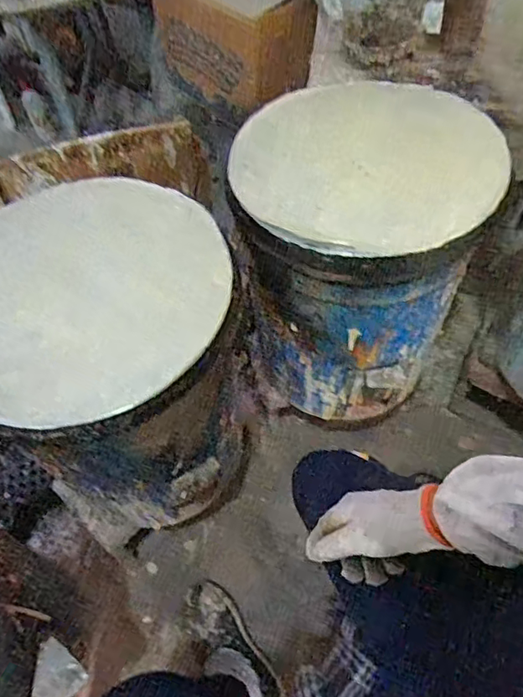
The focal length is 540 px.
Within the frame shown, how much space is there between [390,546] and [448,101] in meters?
0.693

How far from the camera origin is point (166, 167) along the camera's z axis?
3.596 feet

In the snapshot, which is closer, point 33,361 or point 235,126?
point 33,361

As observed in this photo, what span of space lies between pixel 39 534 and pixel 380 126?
42.13 inches

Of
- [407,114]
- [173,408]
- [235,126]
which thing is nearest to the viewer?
[173,408]

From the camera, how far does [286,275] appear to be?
30.79 inches

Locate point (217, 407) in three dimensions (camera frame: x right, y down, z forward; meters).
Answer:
(-0.063, 0.085, 0.777)

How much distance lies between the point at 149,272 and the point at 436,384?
2.911 feet

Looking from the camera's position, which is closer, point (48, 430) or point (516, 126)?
point (48, 430)

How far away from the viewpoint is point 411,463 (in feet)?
4.140

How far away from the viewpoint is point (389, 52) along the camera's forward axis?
99.1 cm

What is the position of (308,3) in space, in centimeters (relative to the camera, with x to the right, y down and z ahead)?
(9.6, -70.3, 112.9)

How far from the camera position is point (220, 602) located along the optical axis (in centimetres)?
104.1

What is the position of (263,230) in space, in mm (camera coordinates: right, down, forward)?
(3, -158, 738)

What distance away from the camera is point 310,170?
78.0 centimetres

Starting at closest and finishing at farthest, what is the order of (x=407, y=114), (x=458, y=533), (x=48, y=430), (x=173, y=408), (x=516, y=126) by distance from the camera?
(x=458, y=533) < (x=48, y=430) < (x=173, y=408) < (x=407, y=114) < (x=516, y=126)

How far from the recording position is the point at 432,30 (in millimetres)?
1065

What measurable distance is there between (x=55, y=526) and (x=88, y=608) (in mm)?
223

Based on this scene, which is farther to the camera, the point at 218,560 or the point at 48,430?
the point at 218,560

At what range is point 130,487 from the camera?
831 millimetres

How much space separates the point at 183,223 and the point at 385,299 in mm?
300

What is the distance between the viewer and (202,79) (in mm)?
1423

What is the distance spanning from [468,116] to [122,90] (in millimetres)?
1718
